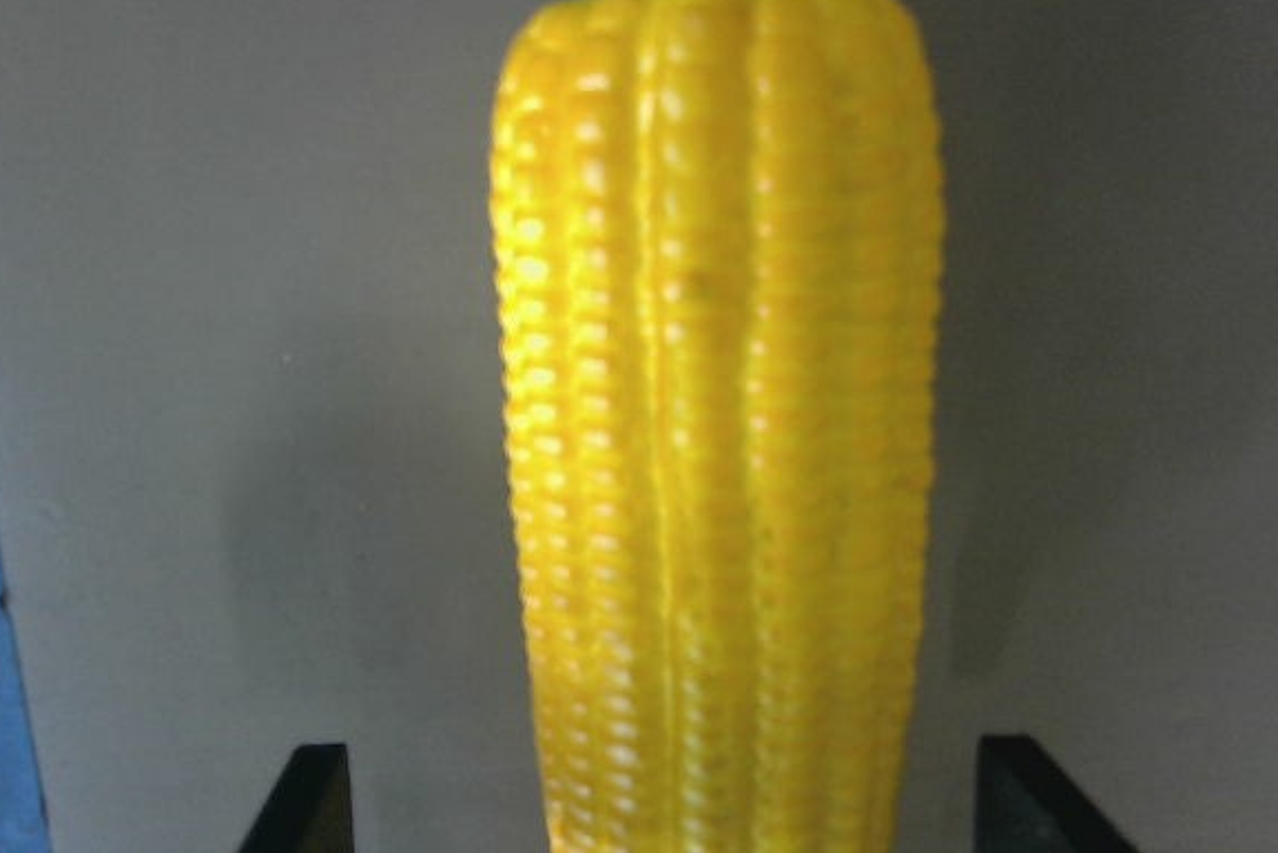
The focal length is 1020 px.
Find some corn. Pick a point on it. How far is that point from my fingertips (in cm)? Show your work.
Where the fingertips would meet: pixel (654, 763), depth ≈ 16.0 cm
Corn: pixel (714, 437), depth ≈ 10.3 cm
Forward = object depth − fingertip depth = 10.3 − 16.0 = -5.7 cm
Right of the fingertips ≈ 0.2 cm
Down from the fingertips ≈ -5.4 cm
Distance = √(forward² + right² + down²) = √((-5.7)² + 0.2² + (-5.4)²) = 7.9 cm
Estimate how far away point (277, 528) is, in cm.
15.3
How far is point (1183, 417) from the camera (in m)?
0.154
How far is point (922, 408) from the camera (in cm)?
11.1
